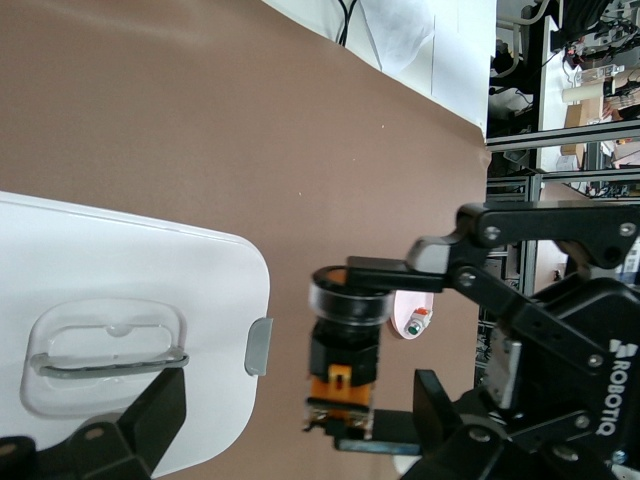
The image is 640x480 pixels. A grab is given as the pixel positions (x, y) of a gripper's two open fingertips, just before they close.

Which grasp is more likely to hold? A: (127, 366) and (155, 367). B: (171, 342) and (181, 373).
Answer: B

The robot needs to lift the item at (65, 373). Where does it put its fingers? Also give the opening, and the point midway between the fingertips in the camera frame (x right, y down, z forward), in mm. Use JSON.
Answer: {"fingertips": [[126, 387], [128, 351]], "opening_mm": 30, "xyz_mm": [-167, 107, 330]}

